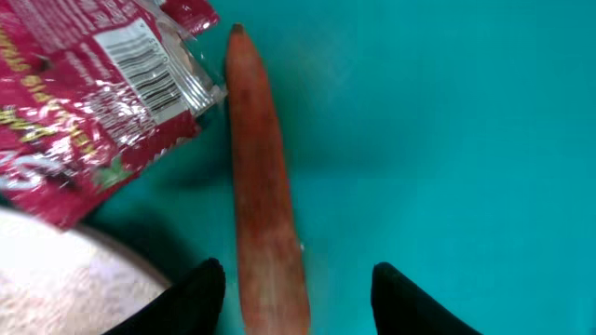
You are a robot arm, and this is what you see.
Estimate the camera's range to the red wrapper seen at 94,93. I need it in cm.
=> About 9 cm from the camera.
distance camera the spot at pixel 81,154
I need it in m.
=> Depth: 0.09 m.
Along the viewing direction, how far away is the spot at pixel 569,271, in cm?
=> Looks like 16 cm.
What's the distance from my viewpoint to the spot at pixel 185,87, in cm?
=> Its depth is about 11 cm.
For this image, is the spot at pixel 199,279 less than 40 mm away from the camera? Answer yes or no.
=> No
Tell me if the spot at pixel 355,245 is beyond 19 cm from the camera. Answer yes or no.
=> No
